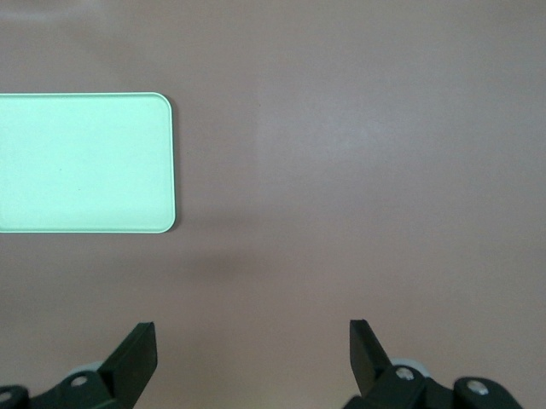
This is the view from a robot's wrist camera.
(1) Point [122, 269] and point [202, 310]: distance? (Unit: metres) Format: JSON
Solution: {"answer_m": 0.181}
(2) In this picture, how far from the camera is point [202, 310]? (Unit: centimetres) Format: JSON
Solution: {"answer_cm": 66.5}
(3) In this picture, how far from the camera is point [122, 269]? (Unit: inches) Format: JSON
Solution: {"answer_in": 25.9}
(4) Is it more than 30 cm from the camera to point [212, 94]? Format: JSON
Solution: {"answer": true}
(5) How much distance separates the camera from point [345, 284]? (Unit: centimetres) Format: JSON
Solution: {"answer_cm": 65.2}
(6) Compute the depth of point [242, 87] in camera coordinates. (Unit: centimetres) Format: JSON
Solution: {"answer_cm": 61.4}
